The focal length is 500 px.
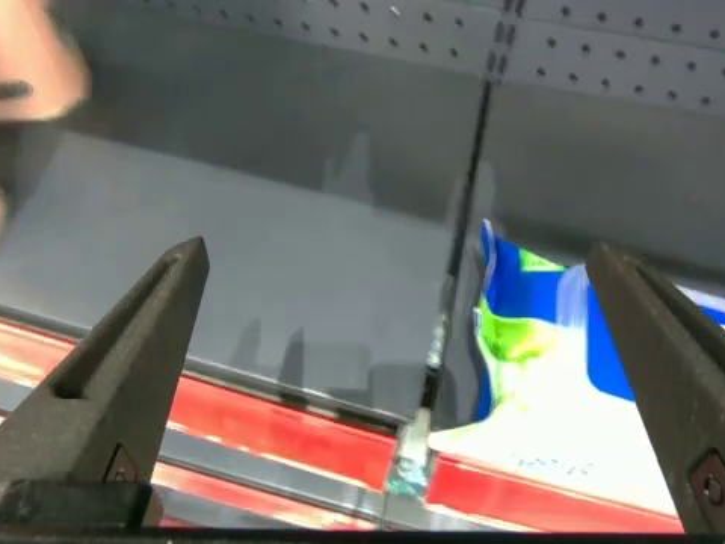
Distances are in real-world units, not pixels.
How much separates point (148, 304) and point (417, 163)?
27.2 cm

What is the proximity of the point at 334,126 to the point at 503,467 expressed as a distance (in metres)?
0.253

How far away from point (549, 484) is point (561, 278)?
93 mm

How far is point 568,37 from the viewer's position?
360 mm

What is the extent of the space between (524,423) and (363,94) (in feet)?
0.915

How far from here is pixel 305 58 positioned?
0.402m

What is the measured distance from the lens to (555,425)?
19.0 centimetres

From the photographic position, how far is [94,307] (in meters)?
0.275

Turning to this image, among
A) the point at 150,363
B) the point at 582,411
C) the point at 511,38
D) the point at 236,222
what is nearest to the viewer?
the point at 150,363

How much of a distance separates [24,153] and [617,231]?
1.308 ft

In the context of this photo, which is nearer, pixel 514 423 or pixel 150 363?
pixel 150 363

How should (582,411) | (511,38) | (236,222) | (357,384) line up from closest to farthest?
(582,411) → (357,384) → (236,222) → (511,38)

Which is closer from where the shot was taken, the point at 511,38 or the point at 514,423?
the point at 514,423

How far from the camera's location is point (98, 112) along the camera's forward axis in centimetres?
35.7

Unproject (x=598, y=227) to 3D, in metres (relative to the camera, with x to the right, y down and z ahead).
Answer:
(0.152, -0.029, 0.319)

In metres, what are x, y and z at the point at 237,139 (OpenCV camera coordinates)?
(-0.088, -0.094, 0.348)

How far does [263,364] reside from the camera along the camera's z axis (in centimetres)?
26.1

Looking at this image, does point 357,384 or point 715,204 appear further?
point 715,204

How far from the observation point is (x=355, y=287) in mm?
287

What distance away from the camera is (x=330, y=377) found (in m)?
0.258

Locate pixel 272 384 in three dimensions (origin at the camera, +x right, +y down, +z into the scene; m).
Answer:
(-0.047, 0.058, 0.256)

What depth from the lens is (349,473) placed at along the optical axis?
25.8cm

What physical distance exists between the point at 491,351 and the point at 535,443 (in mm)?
44
